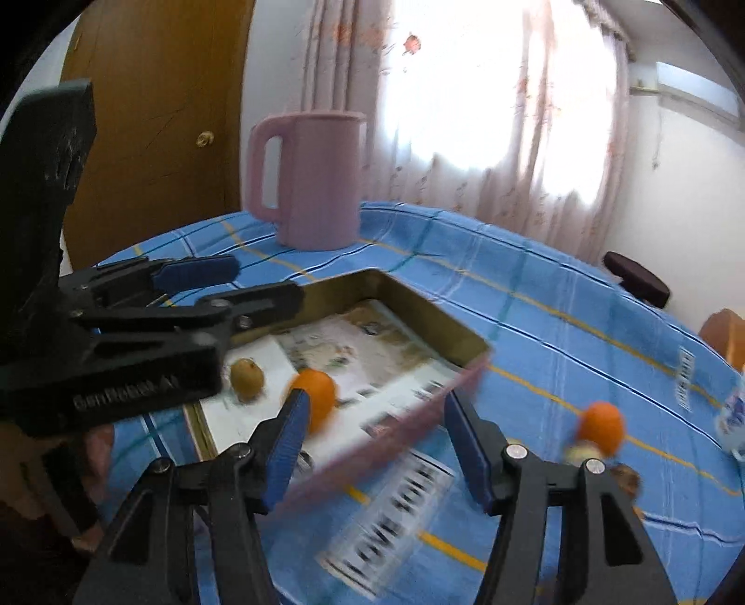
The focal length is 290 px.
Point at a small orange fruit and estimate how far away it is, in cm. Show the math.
Location: (319, 385)
Edge pixels: (302, 370), (327, 418)
Span in pixels = √((327 − 302)² + (418 − 370)²) = 54 px
Real span ≈ 3.4 cm
Distance = focal length × real span ÷ span in pixels = 290 × 3.4 ÷ 54 = 18.3 cm
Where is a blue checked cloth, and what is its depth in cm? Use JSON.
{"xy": [570, 339], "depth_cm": 28.4}
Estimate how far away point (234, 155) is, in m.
0.823
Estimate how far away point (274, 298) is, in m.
0.121
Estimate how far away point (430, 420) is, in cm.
16.8
